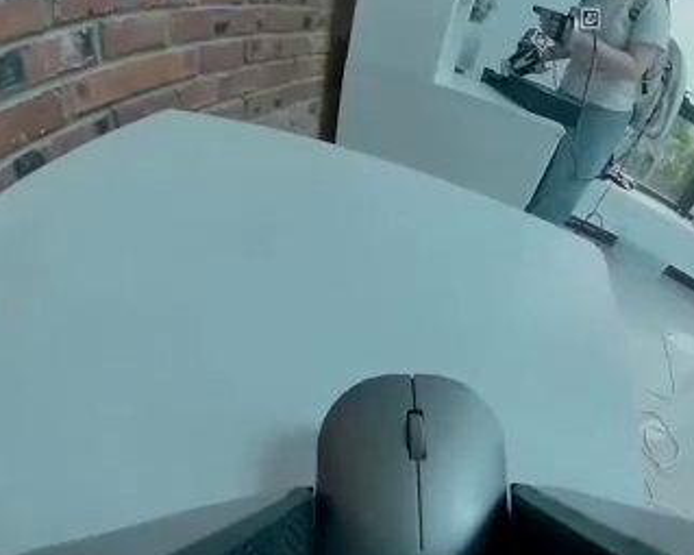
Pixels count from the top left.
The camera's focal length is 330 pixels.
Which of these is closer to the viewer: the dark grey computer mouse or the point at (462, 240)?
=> the dark grey computer mouse
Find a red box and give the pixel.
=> not in this picture
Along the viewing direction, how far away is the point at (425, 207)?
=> 11.7 in
